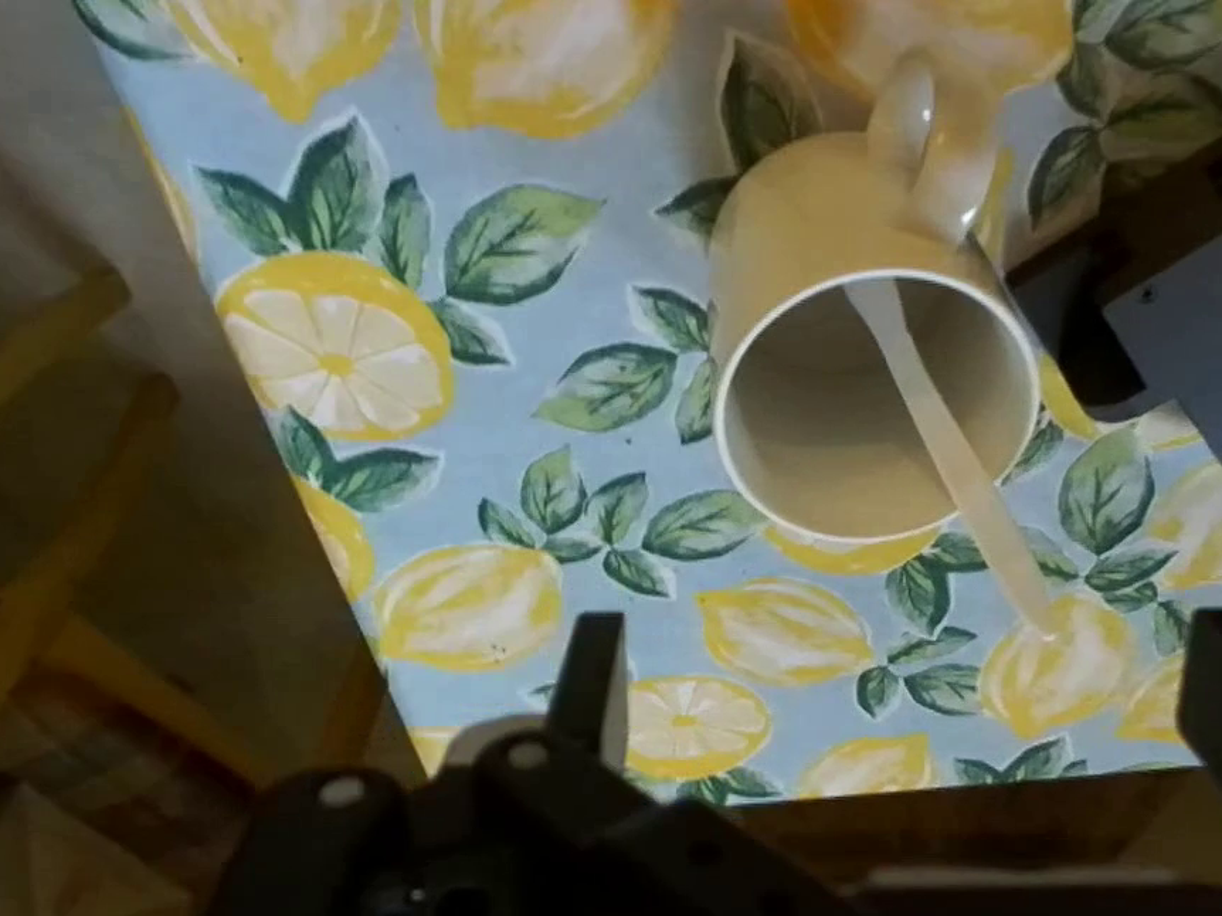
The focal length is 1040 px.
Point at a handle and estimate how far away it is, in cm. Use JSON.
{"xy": [932, 111], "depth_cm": 26.5}
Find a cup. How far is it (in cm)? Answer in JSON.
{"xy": [851, 210], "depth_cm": 26.4}
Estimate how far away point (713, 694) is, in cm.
47.1
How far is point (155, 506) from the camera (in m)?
1.398
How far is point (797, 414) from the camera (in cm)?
32.0
